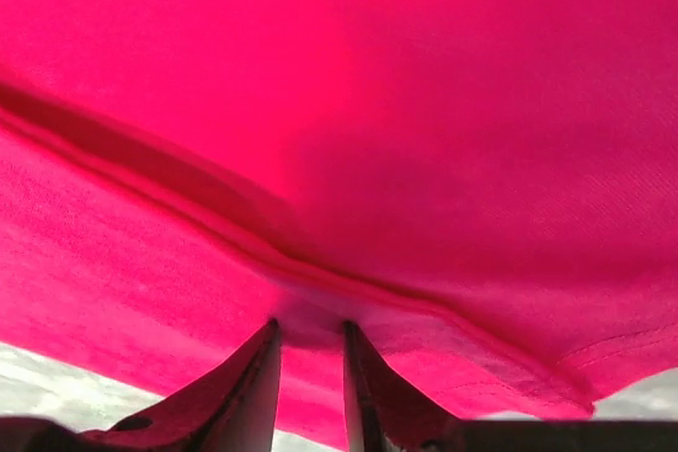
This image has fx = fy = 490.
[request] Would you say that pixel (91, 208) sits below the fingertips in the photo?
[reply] nope
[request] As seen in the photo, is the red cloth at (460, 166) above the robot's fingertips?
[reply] yep
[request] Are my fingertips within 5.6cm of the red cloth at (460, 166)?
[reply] nope
